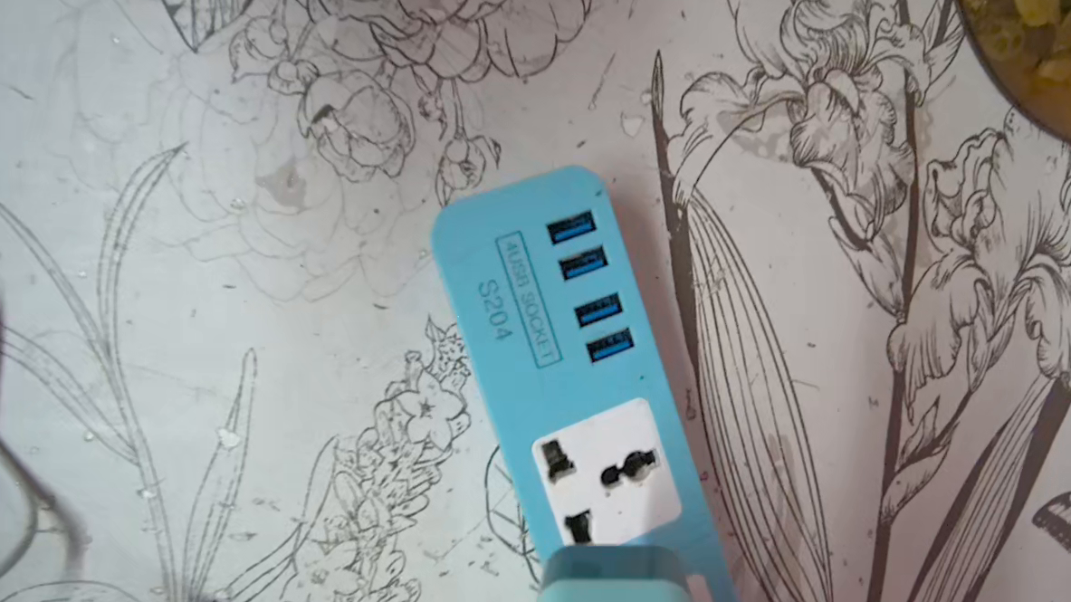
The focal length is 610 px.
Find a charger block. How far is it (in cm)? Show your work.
Pixel: (525, 245)
Endpoints: (514, 485), (683, 429)
Span in pixels = sqrt((683 - 514)^2 + (485 - 429)^2) = 178 px
True span: about 4.8 cm
Depth = focal length * true span / span in pixels = 610 * 4.8 / 178 = 16.4 cm
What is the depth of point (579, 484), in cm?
16.3
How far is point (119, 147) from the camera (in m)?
0.166
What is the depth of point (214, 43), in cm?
17.0
